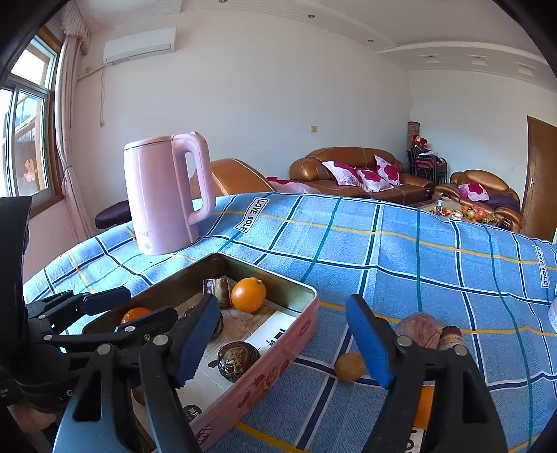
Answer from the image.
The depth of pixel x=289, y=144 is 2.42 m.
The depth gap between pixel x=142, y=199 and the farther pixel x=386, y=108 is 2.59 m.
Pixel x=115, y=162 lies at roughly 1.56 m from the camera.
